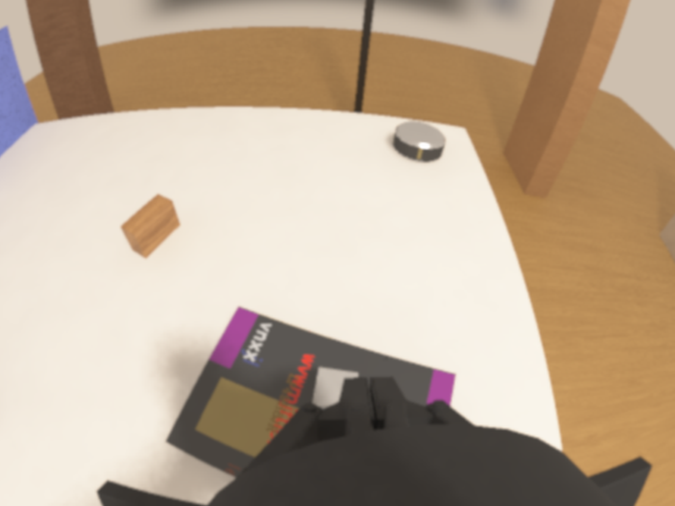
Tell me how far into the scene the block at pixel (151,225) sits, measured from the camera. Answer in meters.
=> 0.357
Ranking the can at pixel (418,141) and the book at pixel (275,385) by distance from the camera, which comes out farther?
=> can
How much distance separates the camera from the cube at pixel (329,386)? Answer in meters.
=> 0.239
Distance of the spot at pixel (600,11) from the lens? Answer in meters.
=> 0.872
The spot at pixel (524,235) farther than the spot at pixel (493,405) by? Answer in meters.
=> 1.163
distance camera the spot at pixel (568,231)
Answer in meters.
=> 1.492
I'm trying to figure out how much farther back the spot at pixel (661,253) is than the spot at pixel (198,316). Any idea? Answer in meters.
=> 1.133
